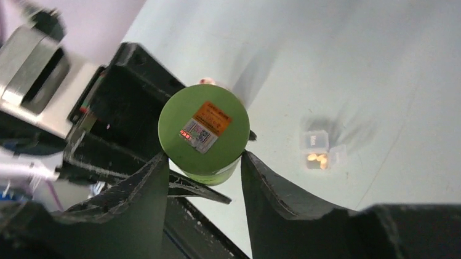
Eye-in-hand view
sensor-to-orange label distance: 13.4 centimeters
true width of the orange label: 1.2 centimeters
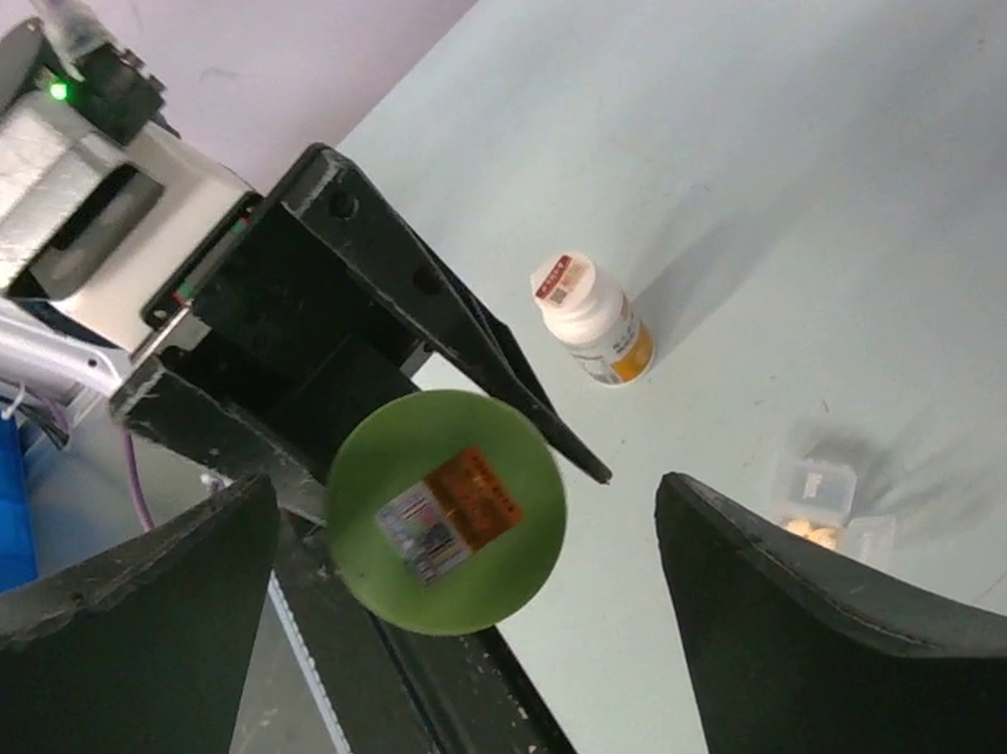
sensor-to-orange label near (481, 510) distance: 14.2 centimeters
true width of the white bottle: 4.7 centimeters
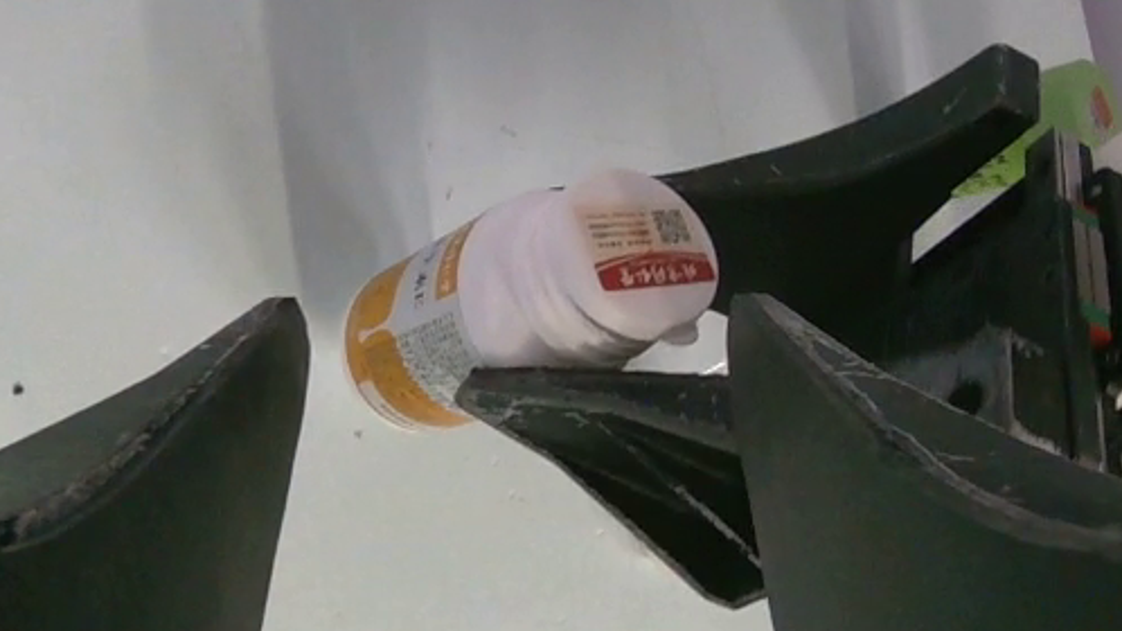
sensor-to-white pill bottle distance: 20.1 centimeters
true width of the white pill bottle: 3.9 centimeters
